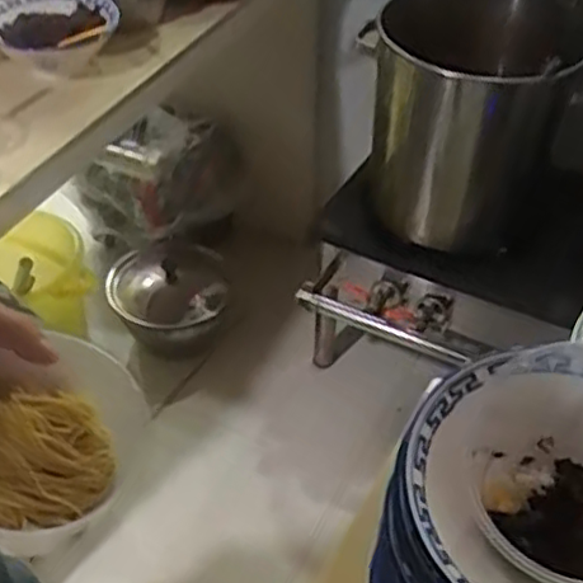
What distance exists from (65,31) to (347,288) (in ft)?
2.094

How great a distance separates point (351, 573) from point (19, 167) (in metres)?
0.922

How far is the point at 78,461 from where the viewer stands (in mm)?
500

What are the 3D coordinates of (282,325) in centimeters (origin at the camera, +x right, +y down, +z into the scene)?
(-1.6, 6.8, 147.8)

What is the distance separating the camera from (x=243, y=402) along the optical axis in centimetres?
152.4

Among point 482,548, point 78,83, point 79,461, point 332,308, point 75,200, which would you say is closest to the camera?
point 482,548

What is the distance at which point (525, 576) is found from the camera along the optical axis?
1.409ft

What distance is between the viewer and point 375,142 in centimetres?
135.6

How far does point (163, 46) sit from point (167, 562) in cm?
93.9

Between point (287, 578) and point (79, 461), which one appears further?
point (287, 578)

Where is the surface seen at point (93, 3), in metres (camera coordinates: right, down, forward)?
(-0.283, -0.408, 1.179)

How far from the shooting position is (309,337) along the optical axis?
1.479m

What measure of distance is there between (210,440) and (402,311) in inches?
18.00

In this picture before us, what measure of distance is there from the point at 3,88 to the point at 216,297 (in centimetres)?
64.5

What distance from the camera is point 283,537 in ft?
4.847

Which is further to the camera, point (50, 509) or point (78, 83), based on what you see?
point (78, 83)

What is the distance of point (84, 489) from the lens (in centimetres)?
49.7

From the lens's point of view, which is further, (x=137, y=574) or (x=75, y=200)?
(x=75, y=200)

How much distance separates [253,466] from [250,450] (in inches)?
1.30

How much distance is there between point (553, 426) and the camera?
1.621 feet

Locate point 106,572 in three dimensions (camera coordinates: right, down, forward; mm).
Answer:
(-356, 540, 1456)

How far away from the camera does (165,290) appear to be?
65.39 inches

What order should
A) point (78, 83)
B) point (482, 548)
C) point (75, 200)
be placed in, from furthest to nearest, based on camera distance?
point (75, 200) > point (78, 83) > point (482, 548)
